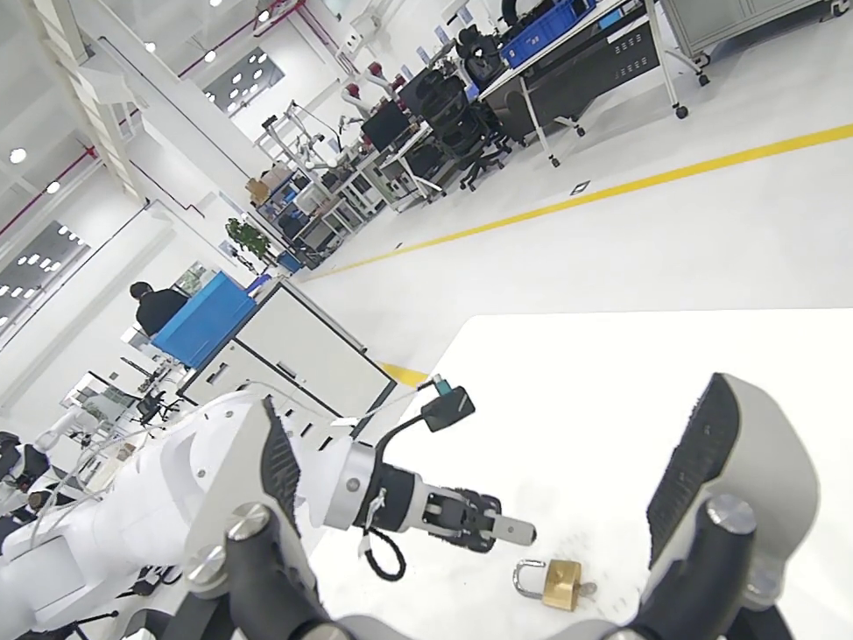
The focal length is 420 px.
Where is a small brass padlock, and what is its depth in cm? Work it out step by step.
Position in the image: (563, 589)
Edge pixels: (548, 605), (559, 560)
Size in the image = √((559 - 548)² + (605 - 560)²) = 46 px
Real size ≈ 4.5 cm
Distance from the camera = focal length · real size / size in the image = 420 · 4.5 / 46 = 41.1 cm
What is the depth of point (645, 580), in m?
0.373
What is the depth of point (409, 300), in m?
3.590
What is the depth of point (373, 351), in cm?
344.1
